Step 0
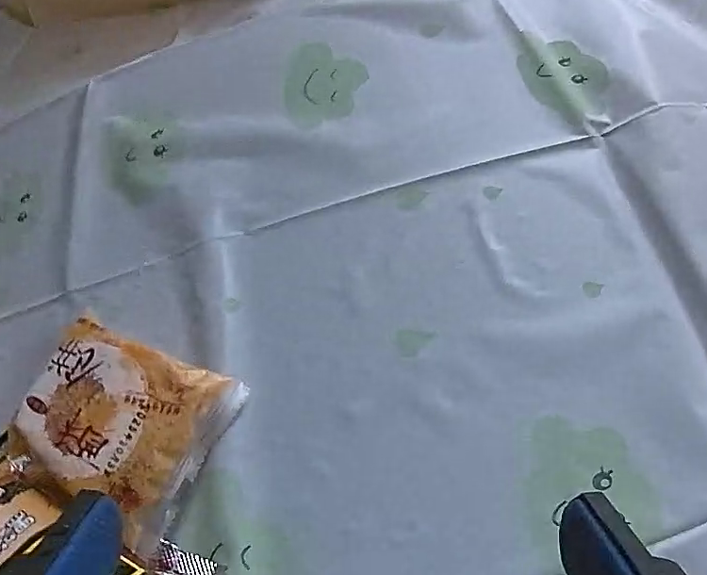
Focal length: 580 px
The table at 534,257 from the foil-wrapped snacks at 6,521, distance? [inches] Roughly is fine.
9

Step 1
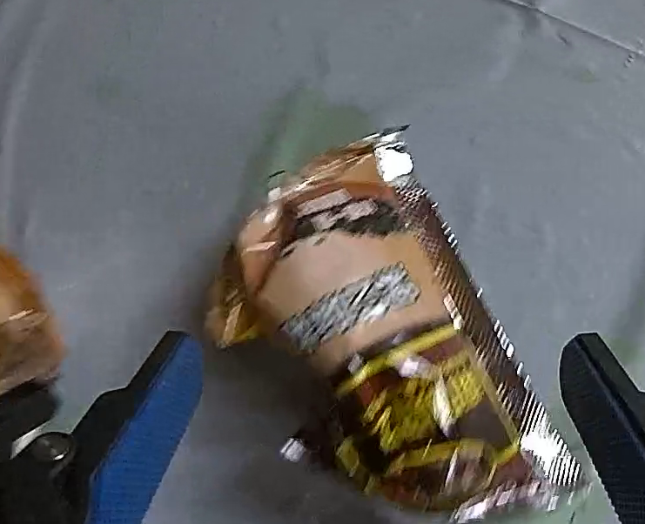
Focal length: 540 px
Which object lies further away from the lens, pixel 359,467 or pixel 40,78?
pixel 40,78

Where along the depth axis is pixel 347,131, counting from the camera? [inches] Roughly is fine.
7

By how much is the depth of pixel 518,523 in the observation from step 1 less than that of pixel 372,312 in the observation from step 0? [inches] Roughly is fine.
3

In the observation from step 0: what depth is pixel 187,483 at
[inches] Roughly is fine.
8

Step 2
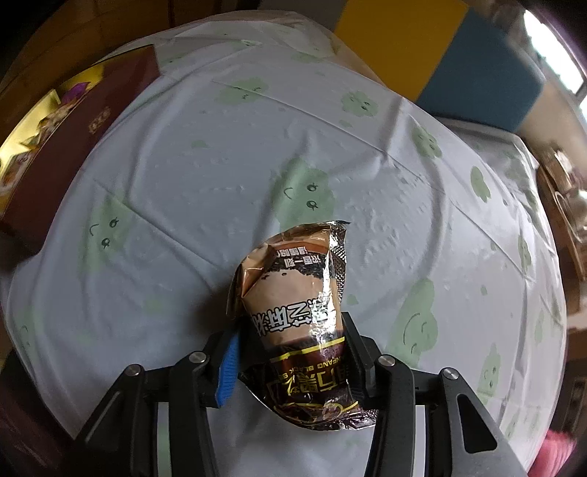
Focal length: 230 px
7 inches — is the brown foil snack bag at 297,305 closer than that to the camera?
yep

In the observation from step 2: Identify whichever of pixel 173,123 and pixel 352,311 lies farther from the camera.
pixel 173,123

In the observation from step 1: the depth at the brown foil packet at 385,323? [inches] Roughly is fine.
5

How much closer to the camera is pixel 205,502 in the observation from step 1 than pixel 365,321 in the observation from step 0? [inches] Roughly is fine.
3

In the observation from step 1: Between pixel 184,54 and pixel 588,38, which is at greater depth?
pixel 184,54

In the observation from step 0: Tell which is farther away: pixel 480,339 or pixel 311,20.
pixel 311,20

